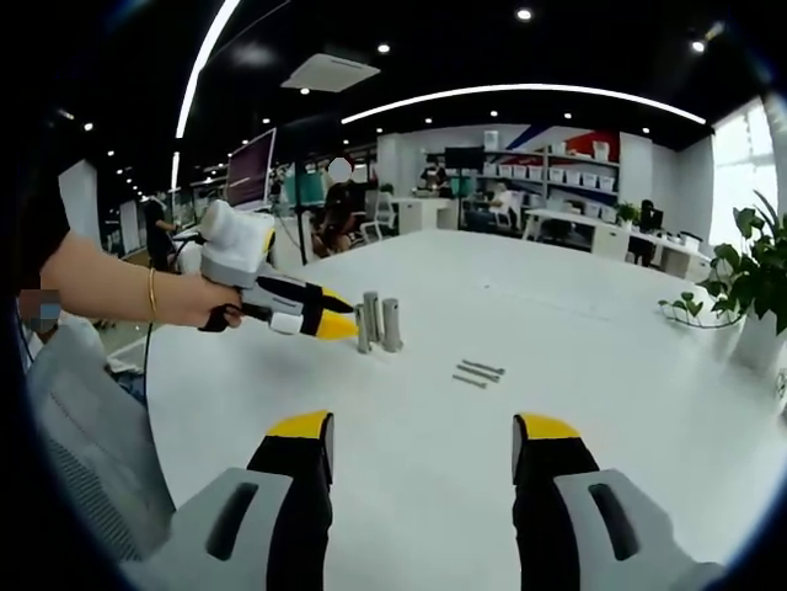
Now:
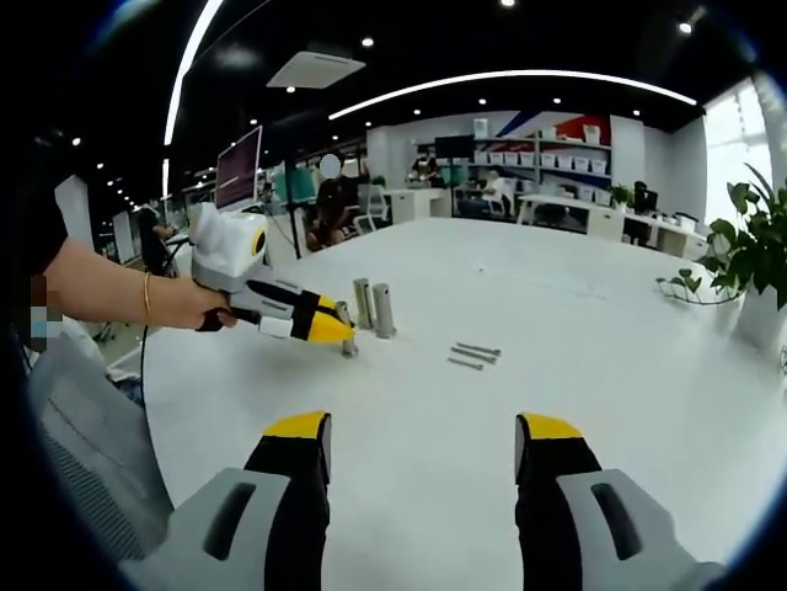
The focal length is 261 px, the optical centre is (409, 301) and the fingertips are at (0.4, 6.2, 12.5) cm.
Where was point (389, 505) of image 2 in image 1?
[389, 511]
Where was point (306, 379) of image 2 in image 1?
[311, 381]
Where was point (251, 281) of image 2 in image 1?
[262, 278]
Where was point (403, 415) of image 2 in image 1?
[407, 427]
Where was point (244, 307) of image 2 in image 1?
[255, 303]
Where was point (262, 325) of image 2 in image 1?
[273, 321]
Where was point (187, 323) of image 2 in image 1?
[192, 320]
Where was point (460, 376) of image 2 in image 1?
[464, 393]
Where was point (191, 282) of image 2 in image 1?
[199, 278]
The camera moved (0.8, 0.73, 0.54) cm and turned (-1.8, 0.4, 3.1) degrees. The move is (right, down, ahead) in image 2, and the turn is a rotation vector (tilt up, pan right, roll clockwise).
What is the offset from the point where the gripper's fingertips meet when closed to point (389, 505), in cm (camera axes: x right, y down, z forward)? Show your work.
Same point in image 1: (389, 511)
Lens distortion: too large to triangulate
Estimated depth ≈ 13.5 cm
Right of the camera ≈ -1.4 cm
Down from the camera ≈ 13.7 cm
From the fingertips = (right, down, depth) − fingertips = (-1.4, 13.7, 13.5) − (0.4, 6.2, 12.5) = (-1.8, 7.5, 1.0) cm
Between the fingers? no
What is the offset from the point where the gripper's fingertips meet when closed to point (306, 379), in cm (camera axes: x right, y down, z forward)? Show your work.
Same point in image 1: (311, 381)
Lens distortion: small
With the camera's turn undone = (311, 381) rotated by (1.8, -0.4, -3.1) degrees = (314, 377)
Disparity in x = 314 − 306 = 8 px, too small to triangulate
Estimated depth ≈ 25.4 cm
Right of the camera ≈ -11.0 cm
Down from the camera ≈ 8.4 cm
From the fingertips = (right, down, depth) − fingertips = (-11.0, 8.4, 25.4) − (0.4, 6.2, 12.5) = (-11.4, 2.2, 12.9) cm
Between the fingers? no
